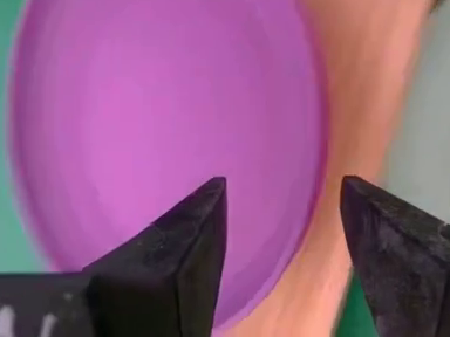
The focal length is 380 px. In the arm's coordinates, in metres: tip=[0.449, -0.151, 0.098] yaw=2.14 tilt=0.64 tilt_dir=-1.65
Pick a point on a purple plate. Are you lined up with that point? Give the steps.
Purple plate: at (169, 89)
Where the gripper would land if lowered straight down: (329, 183)
Gap right in the image ≈ -0.081 m
Gap up in the image ≈ 0.041 m
Image right, in the arm's axes = (cos(yaw), sin(yaw)) = (cos(2.14), sin(2.14)) = (-0.539, 0.842)
Image up, in the arm's axes = (-sin(yaw), cos(yaw)) = (-0.842, -0.539)
Move = gap right · image right + gap up · image up = -0.081 · (-0.539, 0.842) + 0.041 · (-0.842, -0.539) = (0.009, -0.090) m
Target = tip + move = (0.449, -0.151) + (0.009, -0.090) = (0.458, -0.241) m
Length of the move = √(0.009² + (-0.090)²) = 0.090 m
Lined up (within 0.02 m)? 0.090 ≥ 0.02, so no
